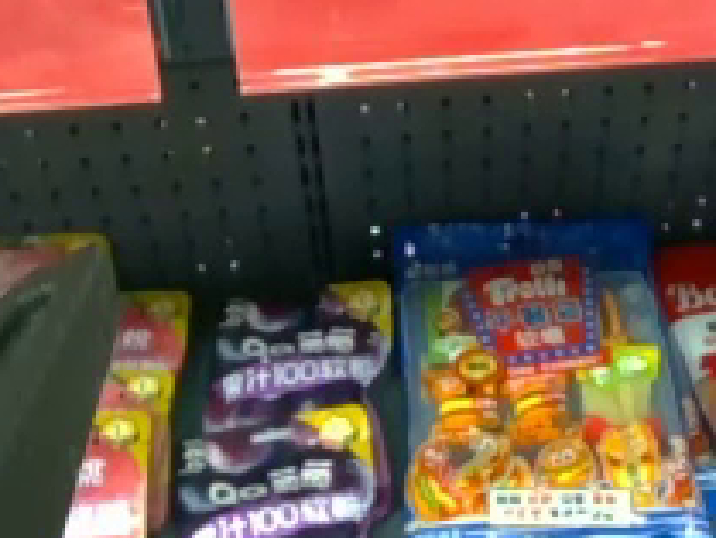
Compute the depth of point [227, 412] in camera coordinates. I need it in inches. 26.6 inches.
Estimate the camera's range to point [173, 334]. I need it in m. 0.706 meters.
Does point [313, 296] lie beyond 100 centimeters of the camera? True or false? False.
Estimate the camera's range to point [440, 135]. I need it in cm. 69.4 centimeters.
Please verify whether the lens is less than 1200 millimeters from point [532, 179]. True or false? True.
